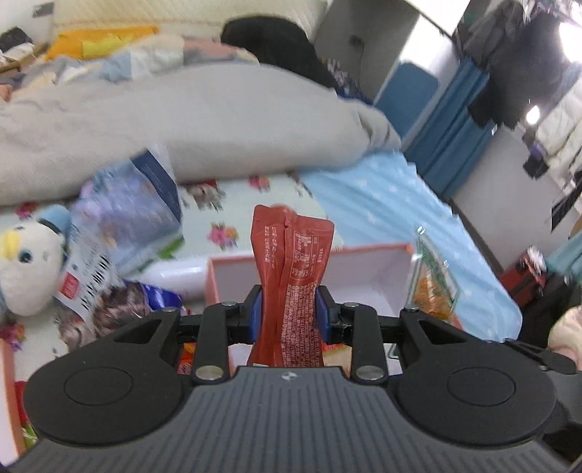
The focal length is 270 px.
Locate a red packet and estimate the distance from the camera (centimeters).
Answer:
[291,291], 14.4 centimeters

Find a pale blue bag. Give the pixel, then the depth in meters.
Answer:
(124,215), 0.327 meters

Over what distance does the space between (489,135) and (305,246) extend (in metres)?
2.263

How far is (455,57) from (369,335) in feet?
8.033

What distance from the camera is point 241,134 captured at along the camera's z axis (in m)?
0.557

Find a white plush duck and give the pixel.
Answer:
(26, 266)

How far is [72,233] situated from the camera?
0.288 m

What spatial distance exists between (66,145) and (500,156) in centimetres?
252.4

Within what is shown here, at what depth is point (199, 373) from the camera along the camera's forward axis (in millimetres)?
60

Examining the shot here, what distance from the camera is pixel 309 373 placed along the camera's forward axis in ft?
0.202

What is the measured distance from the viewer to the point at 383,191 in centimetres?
76.7

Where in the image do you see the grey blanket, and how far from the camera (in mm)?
(204, 120), 544 mm

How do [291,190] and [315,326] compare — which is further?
[291,190]

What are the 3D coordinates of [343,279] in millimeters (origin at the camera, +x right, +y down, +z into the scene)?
(87, 84, 437)

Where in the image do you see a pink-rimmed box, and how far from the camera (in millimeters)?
(364,251), 394 millimeters

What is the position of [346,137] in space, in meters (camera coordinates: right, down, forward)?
(0.156, -0.255, 0.723)

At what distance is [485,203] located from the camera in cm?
186.5

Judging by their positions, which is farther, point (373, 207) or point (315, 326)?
point (373, 207)

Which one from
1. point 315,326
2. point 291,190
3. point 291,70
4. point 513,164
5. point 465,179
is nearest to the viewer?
point 315,326

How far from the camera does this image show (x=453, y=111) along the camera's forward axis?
6.061 feet

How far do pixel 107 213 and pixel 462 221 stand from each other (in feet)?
8.278

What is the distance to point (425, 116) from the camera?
203.3 cm

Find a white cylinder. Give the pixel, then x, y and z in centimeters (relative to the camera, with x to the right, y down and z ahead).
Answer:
[175,277], at (-15.0, 6.2, 32.9)
